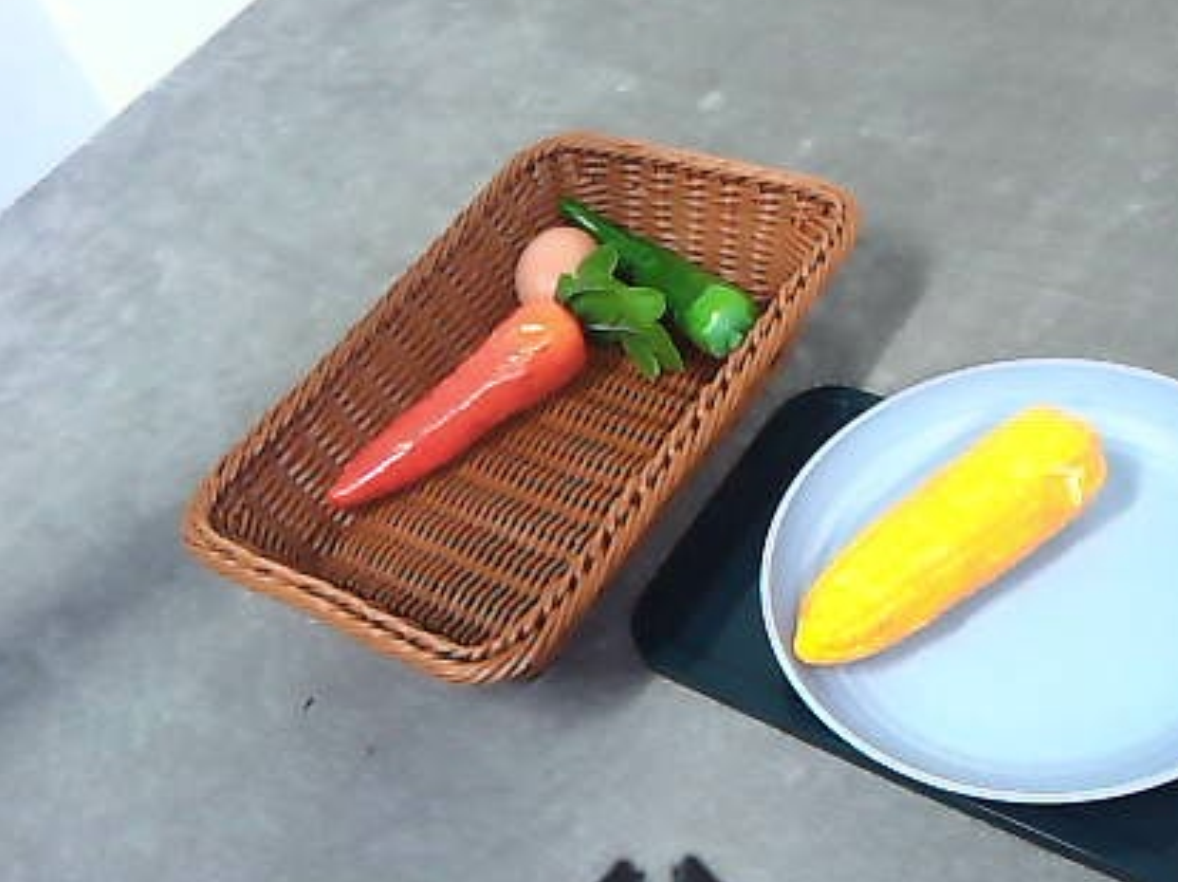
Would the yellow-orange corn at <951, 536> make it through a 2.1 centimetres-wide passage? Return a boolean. False
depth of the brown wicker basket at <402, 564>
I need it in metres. About 0.56 metres.
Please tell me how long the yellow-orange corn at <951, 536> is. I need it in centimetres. About 14 centimetres.
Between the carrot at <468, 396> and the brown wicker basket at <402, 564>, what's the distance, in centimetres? About 8 centimetres.
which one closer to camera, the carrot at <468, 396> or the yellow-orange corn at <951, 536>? The yellow-orange corn.
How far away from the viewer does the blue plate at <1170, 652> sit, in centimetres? About 45 centimetres.
